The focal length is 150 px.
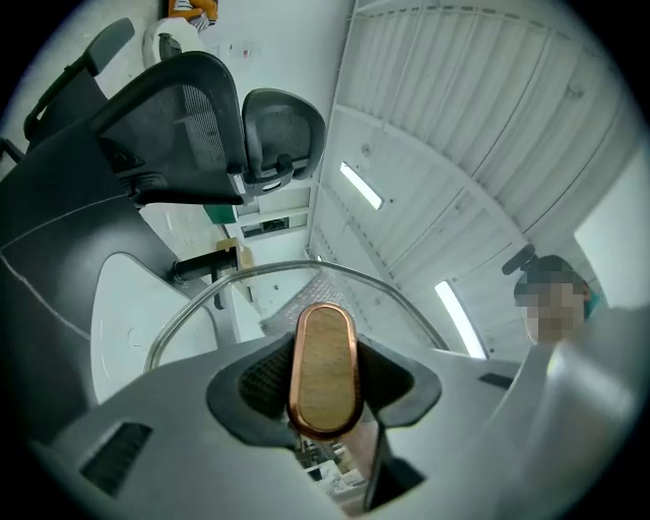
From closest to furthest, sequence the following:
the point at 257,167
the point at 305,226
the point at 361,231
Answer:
1. the point at 257,167
2. the point at 361,231
3. the point at 305,226

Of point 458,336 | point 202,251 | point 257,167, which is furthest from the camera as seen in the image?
point 202,251

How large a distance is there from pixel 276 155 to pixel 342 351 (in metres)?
0.394

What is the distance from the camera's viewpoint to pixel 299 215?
4532 millimetres

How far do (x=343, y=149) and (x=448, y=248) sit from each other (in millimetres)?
2618

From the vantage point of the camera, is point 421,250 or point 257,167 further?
point 421,250

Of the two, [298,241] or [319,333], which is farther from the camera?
[298,241]

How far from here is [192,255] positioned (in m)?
1.668

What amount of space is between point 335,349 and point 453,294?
1758mm

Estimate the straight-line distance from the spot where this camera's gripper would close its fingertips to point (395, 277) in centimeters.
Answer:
264.5

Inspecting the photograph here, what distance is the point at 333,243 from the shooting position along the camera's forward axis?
422.7 cm

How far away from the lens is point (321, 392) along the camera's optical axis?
71mm

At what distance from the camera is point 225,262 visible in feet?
1.144

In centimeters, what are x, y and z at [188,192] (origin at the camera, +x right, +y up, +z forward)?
(-45.8, 22.2, 39.1)

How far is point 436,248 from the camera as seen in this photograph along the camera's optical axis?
1.653 meters

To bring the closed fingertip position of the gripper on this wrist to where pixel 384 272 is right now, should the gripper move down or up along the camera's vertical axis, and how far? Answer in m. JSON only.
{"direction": "down", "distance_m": 0.197}

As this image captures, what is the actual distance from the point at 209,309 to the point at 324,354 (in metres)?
0.585

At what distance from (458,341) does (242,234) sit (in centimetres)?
513.0

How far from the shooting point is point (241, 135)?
20.0cm

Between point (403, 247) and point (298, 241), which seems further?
point (298, 241)

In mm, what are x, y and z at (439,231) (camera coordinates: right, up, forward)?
(1362, 325, 1558)

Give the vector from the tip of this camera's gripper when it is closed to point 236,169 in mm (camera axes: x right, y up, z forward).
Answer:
(-189, 237, 153)

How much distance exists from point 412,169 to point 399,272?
154.8cm

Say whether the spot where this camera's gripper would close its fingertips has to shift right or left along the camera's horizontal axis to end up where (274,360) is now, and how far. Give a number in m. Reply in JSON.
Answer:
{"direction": "left", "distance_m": 0.037}

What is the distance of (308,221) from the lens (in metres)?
4.700

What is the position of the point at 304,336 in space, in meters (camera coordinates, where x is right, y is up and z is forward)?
(-0.013, -0.052, 0.095)

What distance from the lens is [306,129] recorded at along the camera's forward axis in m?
0.276
